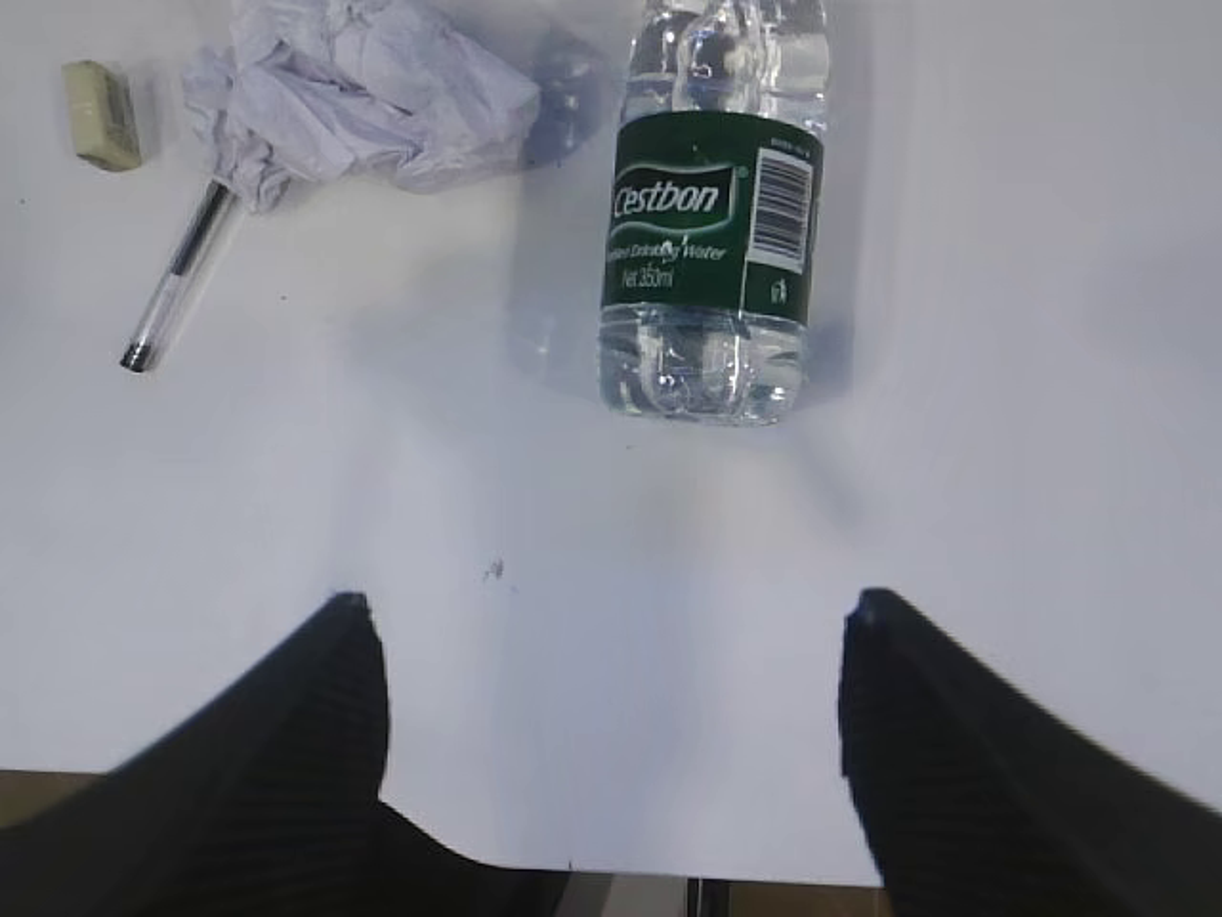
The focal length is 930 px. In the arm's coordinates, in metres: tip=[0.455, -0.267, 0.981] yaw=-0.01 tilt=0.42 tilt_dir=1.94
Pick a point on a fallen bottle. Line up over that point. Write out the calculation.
Fallen bottle: pixel (711, 209)
Spot straight below the gripper: (689, 476)
Error right in the image ≈ 0.009 m
Error up in the image ≈ 0.078 m
Image right, in the arm's axes = (cos(yaw), sin(yaw)) = (cos(-0.01), sin(-0.01)) = (1.000, -0.010)
Image up, in the arm's axes = (-sin(yaw), cos(yaw)) = (0.010, 1.000)
Move = error right × image right + error up × image up = 0.009 × (1.000, -0.010) + 0.078 × (0.010, 1.000) = (0.010, 0.078) m
New position = tip + move = (0.455, -0.267) + (0.010, 0.078) = (0.465, -0.189) m
Distance to move = √(0.010² + 0.078²) = 0.079 m
Lined up before moving (within 0.02 m)? 0.079 ≥ 0.02, so no
